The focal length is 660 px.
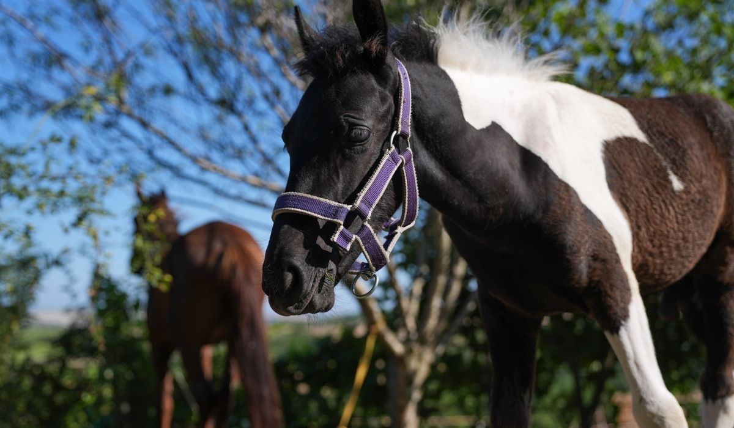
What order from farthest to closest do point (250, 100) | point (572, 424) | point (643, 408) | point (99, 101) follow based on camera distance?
point (572, 424), point (250, 100), point (99, 101), point (643, 408)

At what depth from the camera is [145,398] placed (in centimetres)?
686

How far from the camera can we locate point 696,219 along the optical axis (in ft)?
8.29

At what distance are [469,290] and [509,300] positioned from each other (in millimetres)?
3927

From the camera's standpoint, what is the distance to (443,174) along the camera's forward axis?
212 centimetres

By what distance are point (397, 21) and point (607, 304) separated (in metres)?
3.84

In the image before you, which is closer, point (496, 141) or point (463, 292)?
point (496, 141)

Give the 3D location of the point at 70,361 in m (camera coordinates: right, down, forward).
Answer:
(-3.10, 1.54, 6.92)

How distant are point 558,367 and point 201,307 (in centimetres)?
365

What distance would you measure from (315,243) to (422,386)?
4.99 m

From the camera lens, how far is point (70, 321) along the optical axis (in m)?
6.82

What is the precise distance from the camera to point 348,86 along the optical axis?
1.96 m

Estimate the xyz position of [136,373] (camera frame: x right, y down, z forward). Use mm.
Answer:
(-2390, 1660, 6883)

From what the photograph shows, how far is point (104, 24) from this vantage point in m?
5.69

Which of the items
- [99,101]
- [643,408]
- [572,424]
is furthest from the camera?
[572,424]

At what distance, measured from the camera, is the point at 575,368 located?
5883 mm

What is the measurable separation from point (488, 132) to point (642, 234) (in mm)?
708

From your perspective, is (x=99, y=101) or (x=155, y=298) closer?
(x=99, y=101)

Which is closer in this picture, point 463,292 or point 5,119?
point 5,119

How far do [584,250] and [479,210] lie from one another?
0.37 m

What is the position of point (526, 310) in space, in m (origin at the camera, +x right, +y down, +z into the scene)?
(0.58, 0.35, 2.41)

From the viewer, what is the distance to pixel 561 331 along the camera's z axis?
614 centimetres

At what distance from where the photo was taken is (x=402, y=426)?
563cm
